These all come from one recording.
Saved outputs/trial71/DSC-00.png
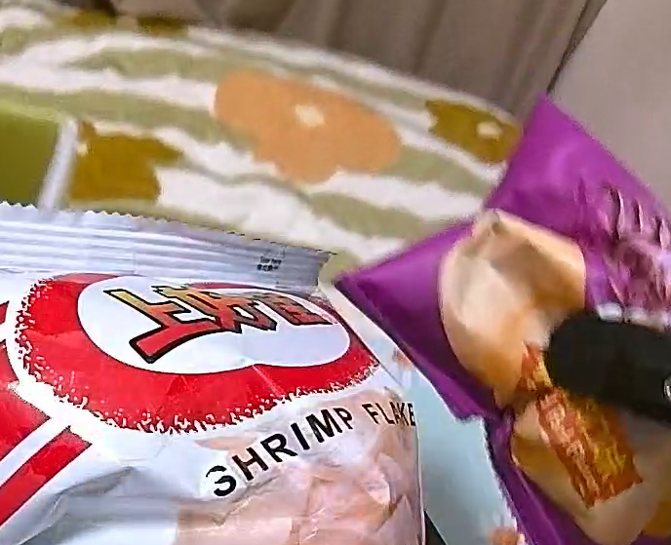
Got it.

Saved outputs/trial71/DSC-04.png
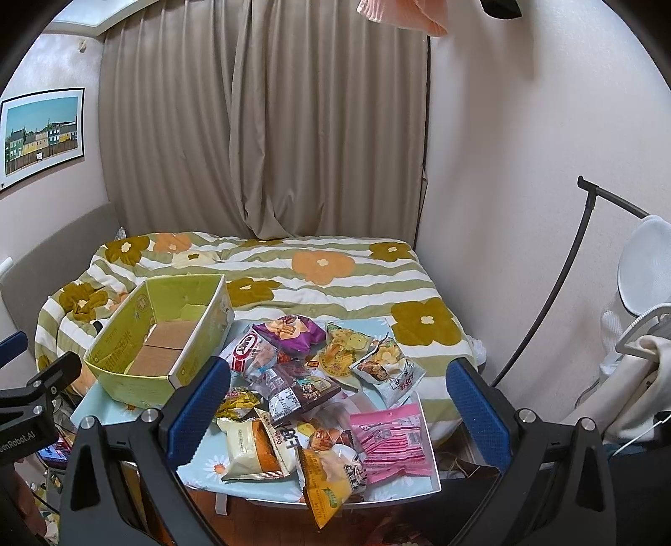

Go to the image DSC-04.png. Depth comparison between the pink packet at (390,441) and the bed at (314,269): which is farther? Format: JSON {"value": "bed"}
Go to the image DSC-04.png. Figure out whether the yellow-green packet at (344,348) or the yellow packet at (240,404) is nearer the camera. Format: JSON {"value": "yellow packet"}
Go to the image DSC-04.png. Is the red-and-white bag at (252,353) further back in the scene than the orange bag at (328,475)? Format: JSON {"value": true}
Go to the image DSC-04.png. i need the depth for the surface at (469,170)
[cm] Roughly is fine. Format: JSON {"value_cm": 90}
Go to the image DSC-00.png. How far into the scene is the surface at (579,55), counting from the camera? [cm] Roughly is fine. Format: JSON {"value_cm": 123}
